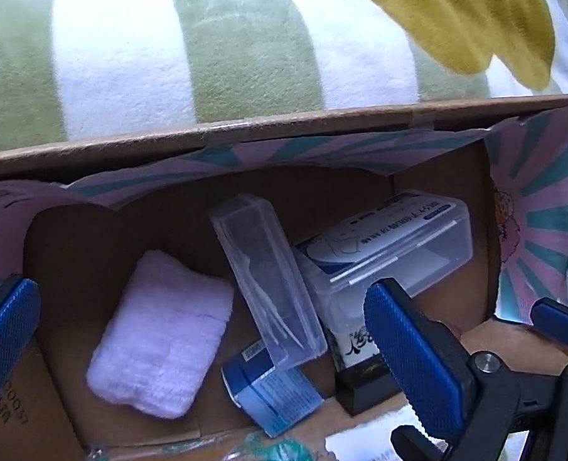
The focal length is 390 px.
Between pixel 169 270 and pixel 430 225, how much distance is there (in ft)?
0.399

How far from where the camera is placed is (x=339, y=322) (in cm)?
17.5

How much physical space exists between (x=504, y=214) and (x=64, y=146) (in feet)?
0.873

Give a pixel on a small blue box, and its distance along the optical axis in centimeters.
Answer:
[269, 391], 18.2 centimeters

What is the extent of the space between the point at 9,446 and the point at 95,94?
6.78 inches

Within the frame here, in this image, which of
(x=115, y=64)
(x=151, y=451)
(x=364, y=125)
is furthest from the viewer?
(x=151, y=451)

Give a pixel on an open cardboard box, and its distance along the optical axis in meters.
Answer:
(203,137), 0.098 meters

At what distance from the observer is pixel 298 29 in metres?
0.198

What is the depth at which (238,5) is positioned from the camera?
7.53 inches

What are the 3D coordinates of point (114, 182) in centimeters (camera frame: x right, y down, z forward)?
(-5.3, -1.4, 11.3)

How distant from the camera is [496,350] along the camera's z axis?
22.5cm

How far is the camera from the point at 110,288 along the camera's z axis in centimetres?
18.0

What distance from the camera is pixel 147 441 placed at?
0.196 metres

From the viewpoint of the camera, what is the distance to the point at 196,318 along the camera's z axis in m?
0.168

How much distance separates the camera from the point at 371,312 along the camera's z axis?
0.118 meters

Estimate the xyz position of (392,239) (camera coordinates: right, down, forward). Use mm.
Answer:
(50, 5, 174)

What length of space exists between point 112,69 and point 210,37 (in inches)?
2.13

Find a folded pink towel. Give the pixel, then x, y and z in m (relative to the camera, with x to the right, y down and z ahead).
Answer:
[154, 341], at (-0.054, 0.050, 0.158)

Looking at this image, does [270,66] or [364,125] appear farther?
[270,66]
